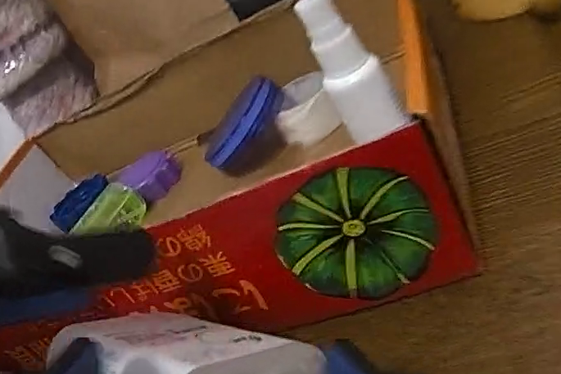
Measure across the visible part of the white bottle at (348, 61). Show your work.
Physical span ≈ 2.3 cm
Endpoints: (323, 75), (369, 51)
Apparent span = √((369 - 323)² + (75 - 51)²) = 52 px
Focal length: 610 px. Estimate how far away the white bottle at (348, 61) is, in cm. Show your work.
Distance from the camera = focal length × physical span / apparent span = 610 × 2.3 / 52 = 27.0 cm
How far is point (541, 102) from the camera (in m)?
0.26
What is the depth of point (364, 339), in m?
0.22
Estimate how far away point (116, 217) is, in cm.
39.4
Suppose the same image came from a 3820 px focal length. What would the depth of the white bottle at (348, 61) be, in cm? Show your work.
Distance from the camera = focal length × physical span / apparent span = 3820 × 2.3 / 52 = 169.0 cm
